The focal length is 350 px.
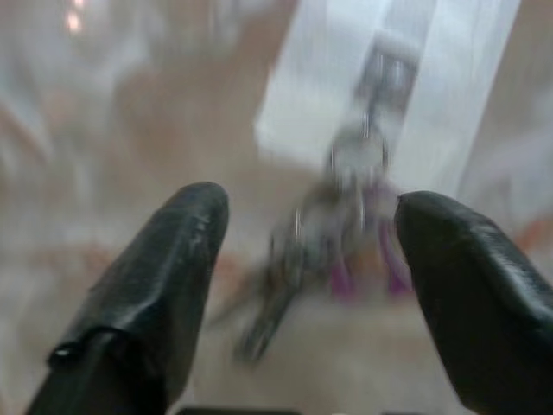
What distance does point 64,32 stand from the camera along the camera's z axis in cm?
13.8

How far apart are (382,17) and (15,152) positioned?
16.4cm

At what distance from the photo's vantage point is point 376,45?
0.466ft

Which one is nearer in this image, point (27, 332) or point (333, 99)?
point (333, 99)

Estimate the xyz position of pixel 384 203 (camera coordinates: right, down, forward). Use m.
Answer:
(0.048, 0.001, 0.155)

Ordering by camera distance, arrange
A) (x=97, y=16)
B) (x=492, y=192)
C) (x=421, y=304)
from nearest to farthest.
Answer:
(x=421, y=304) < (x=97, y=16) < (x=492, y=192)

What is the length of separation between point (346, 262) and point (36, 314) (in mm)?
150

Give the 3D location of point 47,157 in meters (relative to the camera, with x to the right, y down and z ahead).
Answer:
(-0.098, -0.018, 0.149)

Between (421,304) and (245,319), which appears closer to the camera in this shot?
(421,304)

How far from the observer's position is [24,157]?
0.148m

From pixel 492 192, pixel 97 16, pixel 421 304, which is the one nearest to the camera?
pixel 421 304

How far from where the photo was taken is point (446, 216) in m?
0.076

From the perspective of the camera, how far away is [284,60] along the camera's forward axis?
0.143m

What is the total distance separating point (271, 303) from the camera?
162 millimetres

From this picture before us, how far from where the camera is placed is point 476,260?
0.064m

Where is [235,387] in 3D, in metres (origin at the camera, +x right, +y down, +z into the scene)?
(-0.020, 0.094, 0.172)

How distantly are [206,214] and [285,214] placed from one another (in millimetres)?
81

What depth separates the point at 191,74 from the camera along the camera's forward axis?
14.3cm

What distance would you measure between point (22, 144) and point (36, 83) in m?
0.027

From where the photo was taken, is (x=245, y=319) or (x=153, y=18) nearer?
(x=153, y=18)

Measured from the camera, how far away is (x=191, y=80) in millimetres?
144

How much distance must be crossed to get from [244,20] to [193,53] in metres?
0.024

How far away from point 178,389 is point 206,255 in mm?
27
